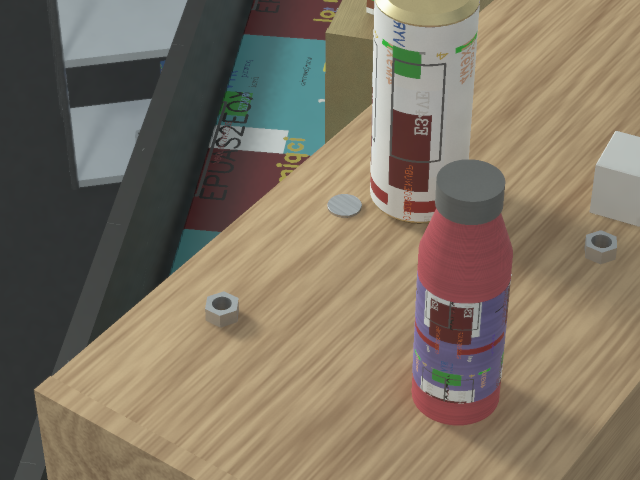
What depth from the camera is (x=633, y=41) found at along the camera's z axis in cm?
105.9

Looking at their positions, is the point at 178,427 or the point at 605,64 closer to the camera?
the point at 178,427

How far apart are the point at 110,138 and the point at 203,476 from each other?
7.309ft

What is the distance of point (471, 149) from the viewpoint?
97.4 centimetres

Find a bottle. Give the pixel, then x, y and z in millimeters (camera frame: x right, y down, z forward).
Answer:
[462,296], at (63, 25, 755)

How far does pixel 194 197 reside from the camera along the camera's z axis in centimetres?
173.9

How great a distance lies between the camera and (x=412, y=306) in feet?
2.863

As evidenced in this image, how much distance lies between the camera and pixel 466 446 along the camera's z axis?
0.798m

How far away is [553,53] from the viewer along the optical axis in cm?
104.9

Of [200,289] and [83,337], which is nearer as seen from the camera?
[200,289]

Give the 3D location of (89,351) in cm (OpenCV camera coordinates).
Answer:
(-11.5, 5.6, 84.7)

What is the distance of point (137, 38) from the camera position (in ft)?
9.089

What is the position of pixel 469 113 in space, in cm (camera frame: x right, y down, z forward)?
(7.8, -6.6, 89.0)

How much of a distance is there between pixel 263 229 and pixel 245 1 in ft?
3.837

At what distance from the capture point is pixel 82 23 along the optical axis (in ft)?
9.201

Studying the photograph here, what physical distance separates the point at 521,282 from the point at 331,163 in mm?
142

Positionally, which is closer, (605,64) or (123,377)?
(123,377)

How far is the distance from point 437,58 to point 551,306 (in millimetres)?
141
